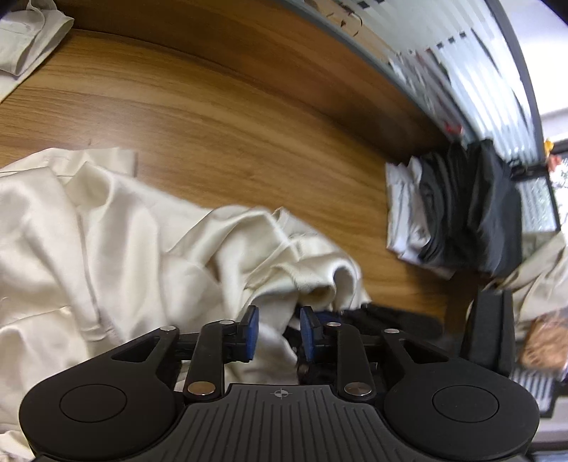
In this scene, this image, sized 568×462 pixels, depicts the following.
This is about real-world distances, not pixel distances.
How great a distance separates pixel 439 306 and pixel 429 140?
15.22 inches

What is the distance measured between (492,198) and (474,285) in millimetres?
304

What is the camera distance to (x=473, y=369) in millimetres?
57

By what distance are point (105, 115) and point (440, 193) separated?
520 mm

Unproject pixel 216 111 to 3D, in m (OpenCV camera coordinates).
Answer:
(-0.081, -0.169, 0.294)

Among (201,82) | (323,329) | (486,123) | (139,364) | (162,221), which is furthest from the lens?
(486,123)

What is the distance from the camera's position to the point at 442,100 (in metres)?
0.334

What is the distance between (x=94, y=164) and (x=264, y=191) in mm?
196

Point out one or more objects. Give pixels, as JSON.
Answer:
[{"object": "striped glass partition", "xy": [461, 60]}, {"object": "beige garment", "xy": [539, 273]}]

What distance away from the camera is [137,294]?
17.3 centimetres

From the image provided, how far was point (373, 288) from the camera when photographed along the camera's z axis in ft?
1.338

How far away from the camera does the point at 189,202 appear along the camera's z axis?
260 millimetres

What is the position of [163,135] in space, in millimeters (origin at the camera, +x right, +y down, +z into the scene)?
(-128, -121, 252)

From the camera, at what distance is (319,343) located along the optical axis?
0.296 feet

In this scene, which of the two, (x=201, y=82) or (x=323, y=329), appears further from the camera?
(x=201, y=82)

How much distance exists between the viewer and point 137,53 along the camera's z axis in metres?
0.237

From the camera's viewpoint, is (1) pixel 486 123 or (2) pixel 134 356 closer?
(2) pixel 134 356

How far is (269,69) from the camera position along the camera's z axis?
1.046 feet
